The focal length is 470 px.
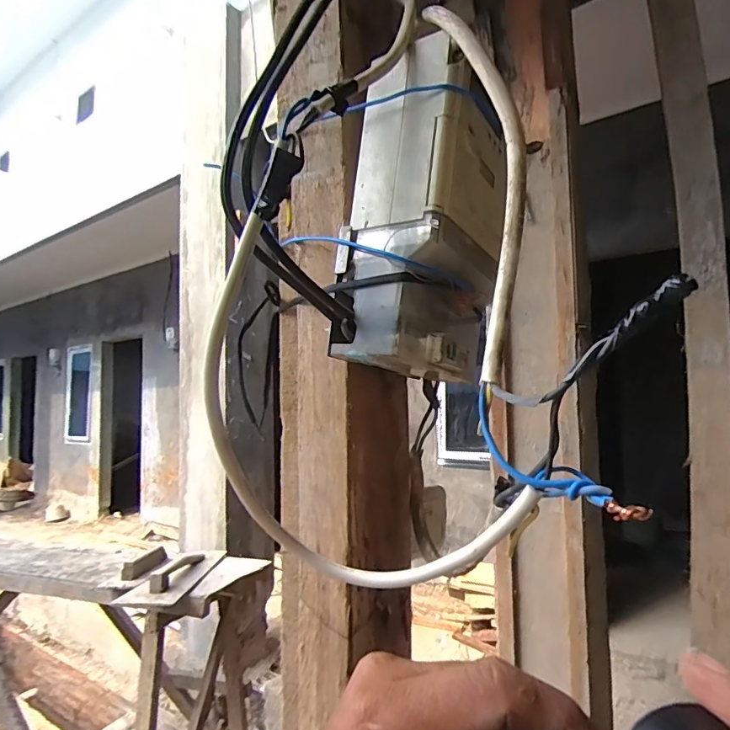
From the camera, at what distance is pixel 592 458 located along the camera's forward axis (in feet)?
4.724

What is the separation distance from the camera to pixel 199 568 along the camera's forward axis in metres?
1.518

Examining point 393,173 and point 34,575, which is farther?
point 34,575

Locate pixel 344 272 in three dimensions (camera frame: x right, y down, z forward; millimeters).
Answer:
(-14, -66, 339)

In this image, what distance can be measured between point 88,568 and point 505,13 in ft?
7.695

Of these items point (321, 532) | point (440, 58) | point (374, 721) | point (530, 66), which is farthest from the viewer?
point (530, 66)

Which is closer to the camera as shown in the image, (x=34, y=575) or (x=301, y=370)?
(x=301, y=370)

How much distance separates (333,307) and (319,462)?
0.401 ft

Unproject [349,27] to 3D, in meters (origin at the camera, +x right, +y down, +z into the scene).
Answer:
(-0.012, -0.271, 0.382)

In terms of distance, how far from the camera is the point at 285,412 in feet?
1.350

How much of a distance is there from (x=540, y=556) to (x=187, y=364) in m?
2.127

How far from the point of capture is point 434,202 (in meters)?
0.305

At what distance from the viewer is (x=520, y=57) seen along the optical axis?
1.610 m

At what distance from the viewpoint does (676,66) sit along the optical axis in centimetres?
147.4

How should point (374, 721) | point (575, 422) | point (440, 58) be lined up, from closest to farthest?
point (374, 721), point (440, 58), point (575, 422)

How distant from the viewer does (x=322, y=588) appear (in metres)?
0.362

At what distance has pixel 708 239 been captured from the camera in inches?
55.66

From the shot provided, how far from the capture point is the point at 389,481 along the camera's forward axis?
15.83 inches

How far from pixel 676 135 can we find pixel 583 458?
1083 millimetres

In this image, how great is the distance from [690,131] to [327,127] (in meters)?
1.618

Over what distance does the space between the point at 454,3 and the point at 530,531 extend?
6.608 ft

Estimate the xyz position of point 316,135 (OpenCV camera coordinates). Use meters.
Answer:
(-0.038, -0.181, 0.376)

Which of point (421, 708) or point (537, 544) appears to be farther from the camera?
point (537, 544)
